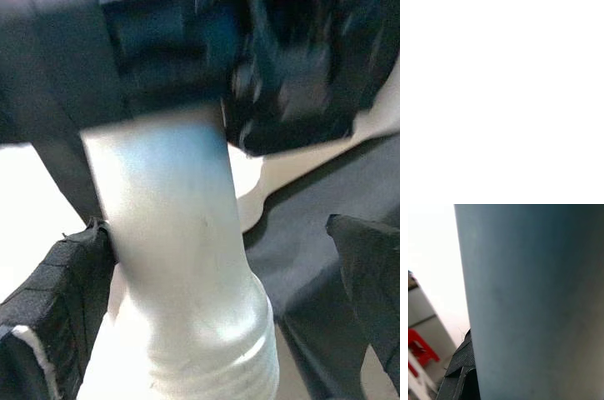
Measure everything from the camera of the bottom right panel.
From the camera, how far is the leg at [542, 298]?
43 mm.

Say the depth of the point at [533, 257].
39 mm.

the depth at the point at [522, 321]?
48 mm.

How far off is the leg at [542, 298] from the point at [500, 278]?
12 mm.

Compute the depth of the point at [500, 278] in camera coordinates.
43 mm.

